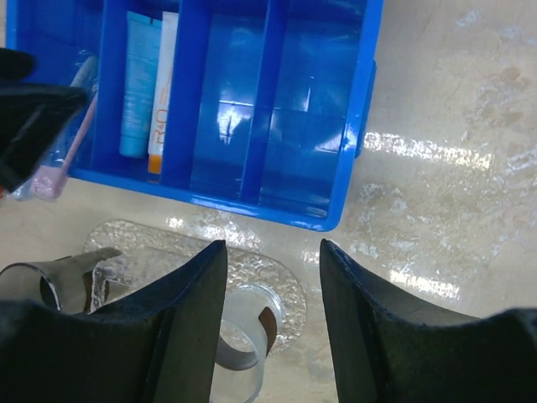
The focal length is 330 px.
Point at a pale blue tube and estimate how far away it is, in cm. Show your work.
Pixel: (144, 28)
Endpoints: (125, 84), (154, 86)
Span in pixels = √((154 - 125)² + (86 - 84)²) = 29 px
Physical span ≈ 3.0 cm
Distance = focal length · physical span / span in pixels = 330 · 3.0 / 29 = 34.1 cm
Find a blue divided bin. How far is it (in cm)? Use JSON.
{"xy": [274, 75], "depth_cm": 32.2}
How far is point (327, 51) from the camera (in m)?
0.319
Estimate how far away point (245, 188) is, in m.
0.308
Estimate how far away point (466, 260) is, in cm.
31.3
